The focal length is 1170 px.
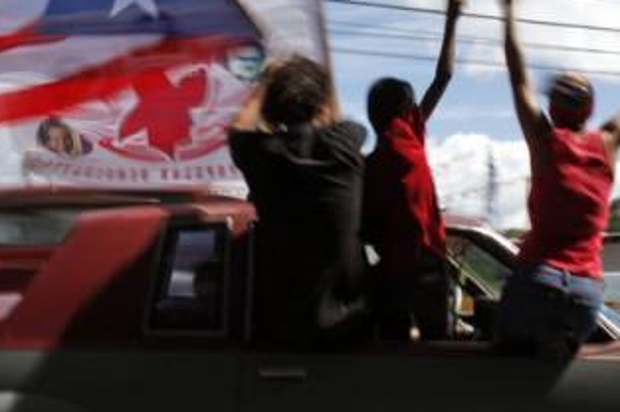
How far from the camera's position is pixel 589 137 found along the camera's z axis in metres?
4.33

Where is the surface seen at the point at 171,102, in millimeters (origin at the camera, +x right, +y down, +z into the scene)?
(-890, -668, 7574)

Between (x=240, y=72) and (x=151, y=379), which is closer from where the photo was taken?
(x=151, y=379)

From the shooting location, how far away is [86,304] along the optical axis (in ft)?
13.6

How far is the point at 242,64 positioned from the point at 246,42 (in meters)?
0.14

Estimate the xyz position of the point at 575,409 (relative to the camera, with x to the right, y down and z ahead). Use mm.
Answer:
(943, 721, 4133)

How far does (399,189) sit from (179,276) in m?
0.86

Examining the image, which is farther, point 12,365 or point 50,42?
point 50,42

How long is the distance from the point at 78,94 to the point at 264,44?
1.33 meters

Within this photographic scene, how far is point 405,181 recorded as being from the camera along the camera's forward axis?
168 inches

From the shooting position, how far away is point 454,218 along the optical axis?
189 inches

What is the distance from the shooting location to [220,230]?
426 cm

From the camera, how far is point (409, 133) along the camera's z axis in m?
4.37

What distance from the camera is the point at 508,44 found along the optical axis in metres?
4.18

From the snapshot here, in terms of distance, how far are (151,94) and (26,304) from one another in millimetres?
3565

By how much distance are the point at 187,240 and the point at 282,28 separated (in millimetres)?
3543

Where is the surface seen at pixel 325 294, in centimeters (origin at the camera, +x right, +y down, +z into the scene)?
(6, 31, 407)

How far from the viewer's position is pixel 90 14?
801cm

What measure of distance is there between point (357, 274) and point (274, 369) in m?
0.44

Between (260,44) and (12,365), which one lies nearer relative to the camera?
(12,365)

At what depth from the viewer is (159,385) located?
4066 mm
